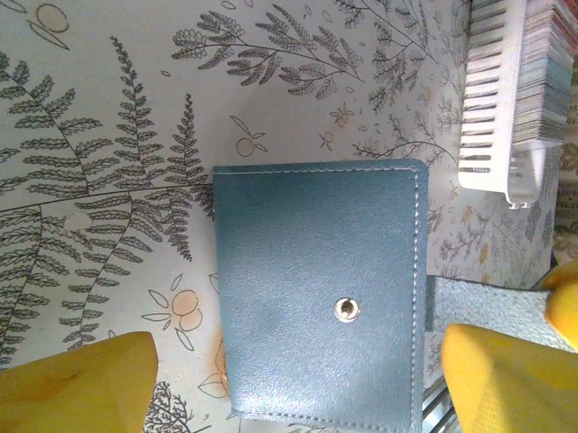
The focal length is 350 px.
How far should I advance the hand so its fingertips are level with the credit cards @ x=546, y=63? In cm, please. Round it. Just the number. 19
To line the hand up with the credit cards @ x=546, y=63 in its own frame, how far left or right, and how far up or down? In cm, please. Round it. 17 to the right, then 6 up
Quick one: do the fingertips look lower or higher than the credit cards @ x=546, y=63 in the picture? lower
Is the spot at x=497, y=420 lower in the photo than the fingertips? yes
